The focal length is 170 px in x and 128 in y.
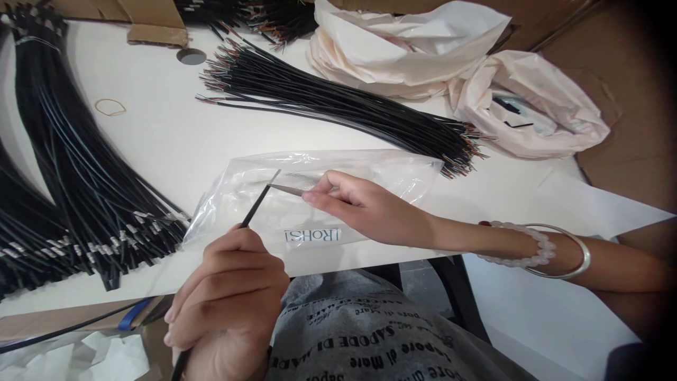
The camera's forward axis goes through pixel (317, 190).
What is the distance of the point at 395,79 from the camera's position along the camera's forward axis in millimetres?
283

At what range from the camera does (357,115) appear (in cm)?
30.1

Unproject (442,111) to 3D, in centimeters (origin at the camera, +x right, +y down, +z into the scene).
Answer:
(27.1, -22.8, 36.3)

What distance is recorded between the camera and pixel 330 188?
16.2cm

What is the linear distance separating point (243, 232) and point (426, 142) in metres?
0.357

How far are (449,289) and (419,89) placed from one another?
588 mm

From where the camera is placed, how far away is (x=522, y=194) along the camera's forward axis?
335 mm

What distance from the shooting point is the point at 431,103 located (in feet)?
1.195

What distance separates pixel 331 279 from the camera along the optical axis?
1.144 ft

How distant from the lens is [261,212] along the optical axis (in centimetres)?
25.7

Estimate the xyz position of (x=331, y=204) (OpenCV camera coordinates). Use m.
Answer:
(0.012, 0.015, 0.139)

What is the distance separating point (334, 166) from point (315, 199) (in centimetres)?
6.7

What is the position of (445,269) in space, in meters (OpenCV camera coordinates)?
(0.298, 0.244, 0.391)

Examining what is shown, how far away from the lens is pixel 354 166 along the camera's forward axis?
0.191 m

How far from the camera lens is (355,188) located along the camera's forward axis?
13.3 cm

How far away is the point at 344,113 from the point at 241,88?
0.188 meters
